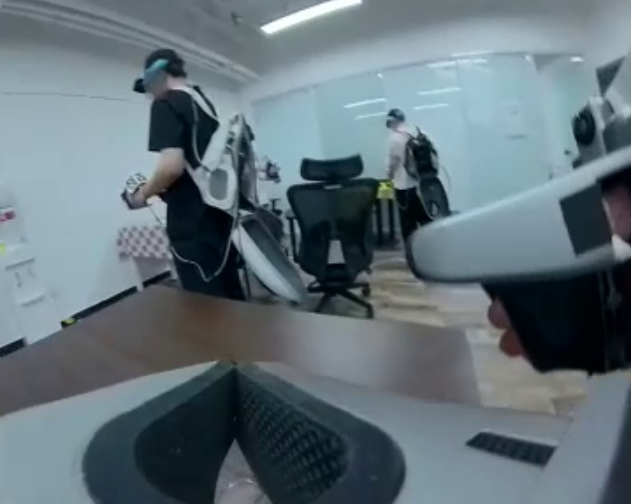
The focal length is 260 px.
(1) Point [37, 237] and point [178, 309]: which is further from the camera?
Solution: point [37, 237]
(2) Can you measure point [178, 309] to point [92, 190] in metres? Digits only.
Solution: 2.16
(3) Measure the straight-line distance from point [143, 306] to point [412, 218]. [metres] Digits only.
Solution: 2.87
